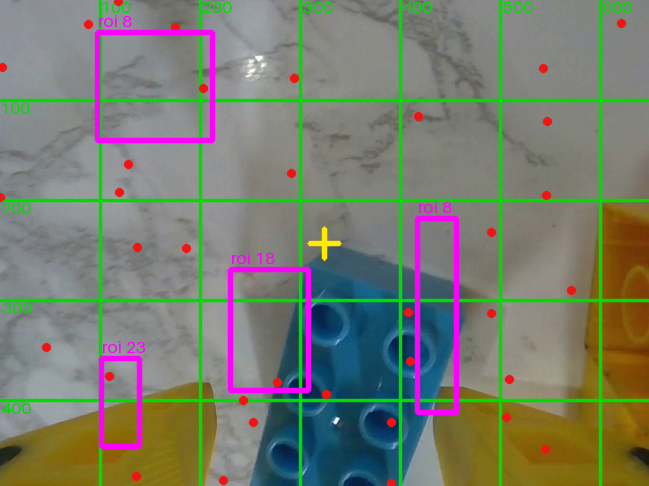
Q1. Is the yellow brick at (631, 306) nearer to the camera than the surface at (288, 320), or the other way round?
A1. the yellow brick at (631, 306)

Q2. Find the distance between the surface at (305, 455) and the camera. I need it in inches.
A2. around 3.5 inches

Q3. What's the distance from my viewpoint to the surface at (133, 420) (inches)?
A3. around 2.8 inches

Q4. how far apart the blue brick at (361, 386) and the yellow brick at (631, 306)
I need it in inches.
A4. around 2.0 inches

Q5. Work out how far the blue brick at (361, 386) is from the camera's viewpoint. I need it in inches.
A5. around 3.3 inches

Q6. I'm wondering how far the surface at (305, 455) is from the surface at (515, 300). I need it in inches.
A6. around 2.2 inches

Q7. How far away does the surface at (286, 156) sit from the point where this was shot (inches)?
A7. around 3.9 inches

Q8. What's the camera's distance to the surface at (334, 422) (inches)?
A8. around 3.5 inches

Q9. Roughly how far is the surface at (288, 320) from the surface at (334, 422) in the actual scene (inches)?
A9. around 1.1 inches

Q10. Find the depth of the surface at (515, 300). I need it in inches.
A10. around 3.6 inches

